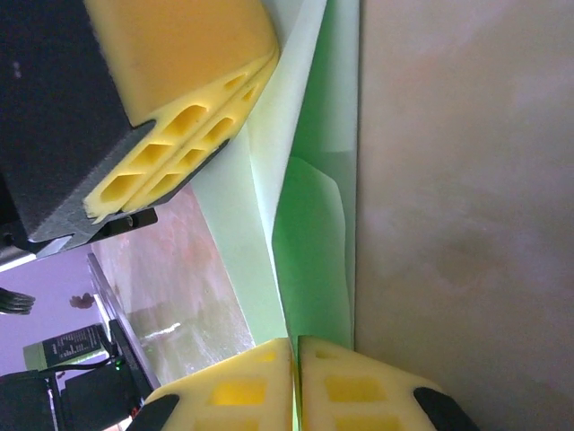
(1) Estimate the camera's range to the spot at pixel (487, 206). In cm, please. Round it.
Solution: 5 centimetres
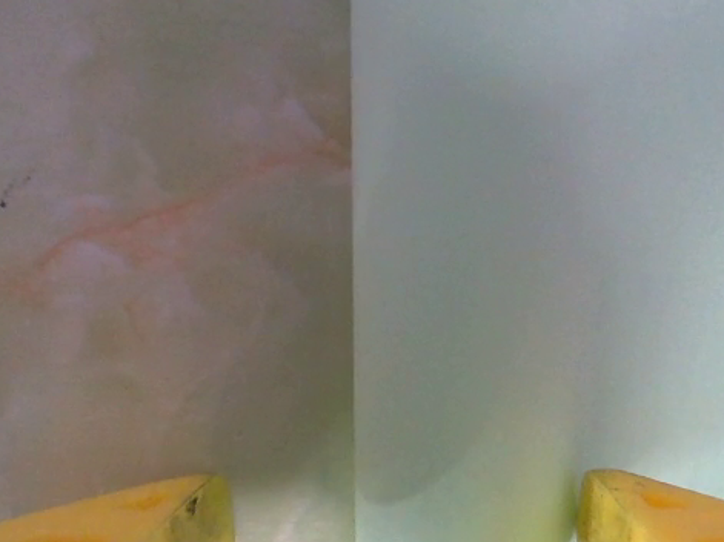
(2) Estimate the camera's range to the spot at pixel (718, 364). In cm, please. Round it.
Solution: 10 centimetres
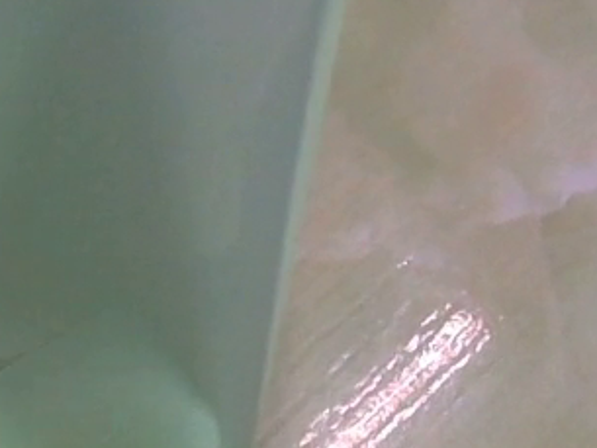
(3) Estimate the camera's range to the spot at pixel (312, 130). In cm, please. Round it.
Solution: 11 centimetres
